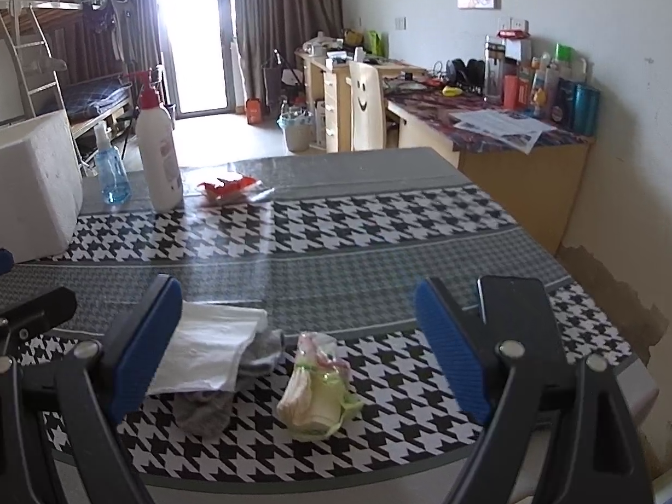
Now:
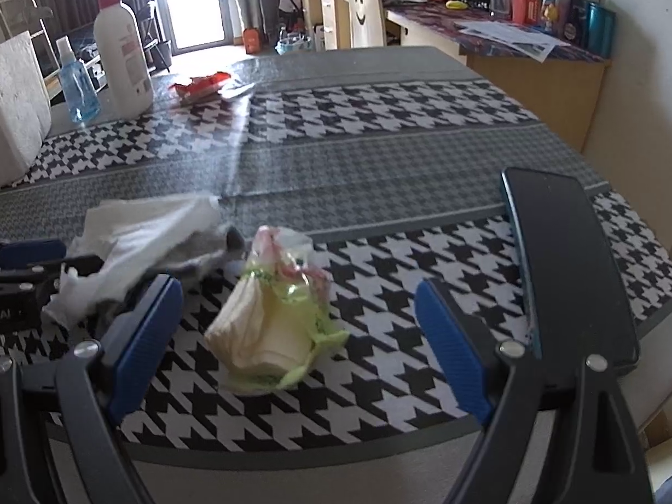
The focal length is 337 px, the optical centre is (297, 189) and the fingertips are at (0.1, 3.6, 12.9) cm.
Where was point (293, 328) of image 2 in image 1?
[330, 400]
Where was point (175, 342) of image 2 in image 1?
[238, 410]
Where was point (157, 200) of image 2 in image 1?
[217, 306]
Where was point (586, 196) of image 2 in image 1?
[545, 292]
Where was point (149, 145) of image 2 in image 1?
[187, 243]
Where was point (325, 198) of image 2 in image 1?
[342, 304]
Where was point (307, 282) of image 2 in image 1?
[337, 371]
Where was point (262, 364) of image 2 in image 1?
[312, 423]
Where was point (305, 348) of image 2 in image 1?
[338, 413]
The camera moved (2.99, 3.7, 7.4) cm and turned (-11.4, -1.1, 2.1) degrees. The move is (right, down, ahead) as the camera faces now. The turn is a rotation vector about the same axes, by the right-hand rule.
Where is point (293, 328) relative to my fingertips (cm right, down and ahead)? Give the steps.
Match in image 1: (330, 400)
Lens distortion: too large to triangulate
Depth ≈ 12.8 cm
Right of the camera ≈ -0.2 cm
Down from the camera ≈ 5.6 cm
Offset = (right, down, depth) - fingertips = (-0.2, 5.6, 12.8) - (0.1, 3.6, 12.9) = (-0.3, 2.0, -0.1) cm
Between the fingers? no
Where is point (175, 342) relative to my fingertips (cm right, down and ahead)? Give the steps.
Match in image 1: (238, 410)
Lens distortion: large, but it has little effect on this depth
With the camera's turn undone = (238, 410) rotated by (11.4, 1.1, -2.1) degrees = (256, 325)
Shift in x = 256 - 175 = 81 px
Pixels from centre = 256 - 297 = -41 px
Depth = (focal length * move right - pixels from centre * move ahead) / shift = (337 * 2.99 - (-41) * 7.4) / 81 = (1007.63 - (-303.4)) / 81 = 1311.03 / 81 = 16.2 cm
Right of the camera ≈ -6.7 cm
Down from the camera ≈ 8.4 cm
Offset = (right, down, depth) - fingertips = (-6.7, 8.4, 16.2) - (0.1, 3.6, 12.9) = (-6.8, 4.8, 3.3) cm
Between the fingers? no
